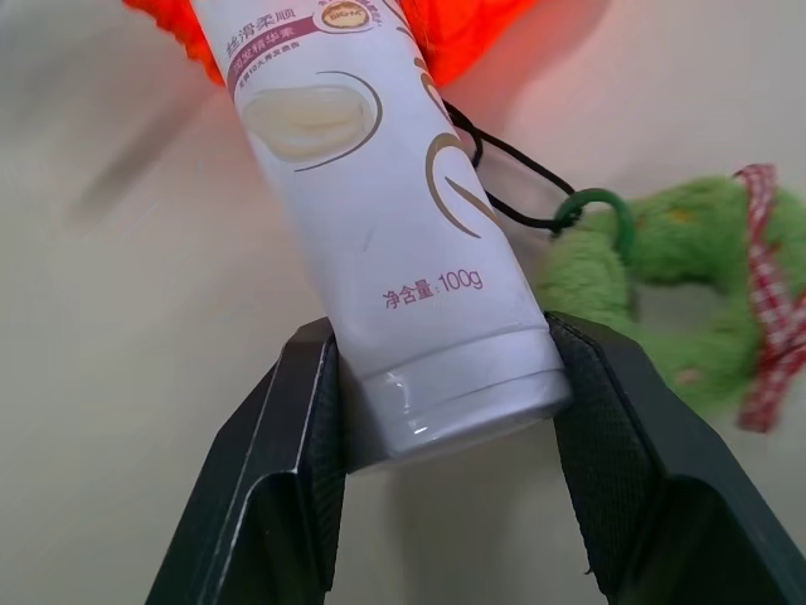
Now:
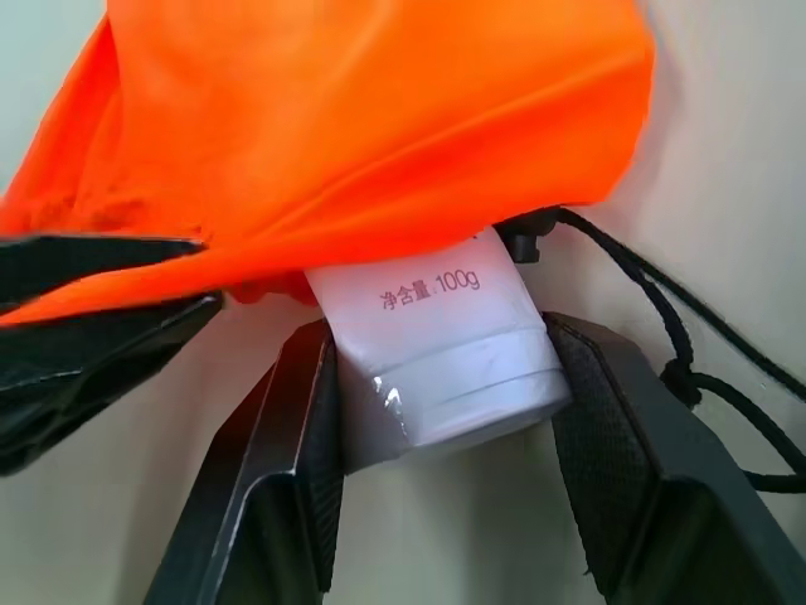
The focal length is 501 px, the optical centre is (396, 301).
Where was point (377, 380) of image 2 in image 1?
moved
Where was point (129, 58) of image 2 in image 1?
out of view
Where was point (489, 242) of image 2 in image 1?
moved
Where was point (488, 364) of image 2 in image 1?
moved
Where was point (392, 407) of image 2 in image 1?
moved
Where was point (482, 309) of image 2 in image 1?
moved
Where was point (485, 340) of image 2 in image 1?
moved
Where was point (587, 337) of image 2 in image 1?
on the gripper
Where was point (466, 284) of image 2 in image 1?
moved
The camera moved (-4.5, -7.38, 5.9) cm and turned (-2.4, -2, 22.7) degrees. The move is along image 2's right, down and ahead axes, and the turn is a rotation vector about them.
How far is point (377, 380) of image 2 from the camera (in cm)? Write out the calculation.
In image 1: it moved, so can't triangulate
Depth ≈ 7.8 cm
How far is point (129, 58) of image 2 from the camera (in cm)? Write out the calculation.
In image 1: out of view, so can't triangulate
Depth ≈ 13.8 cm
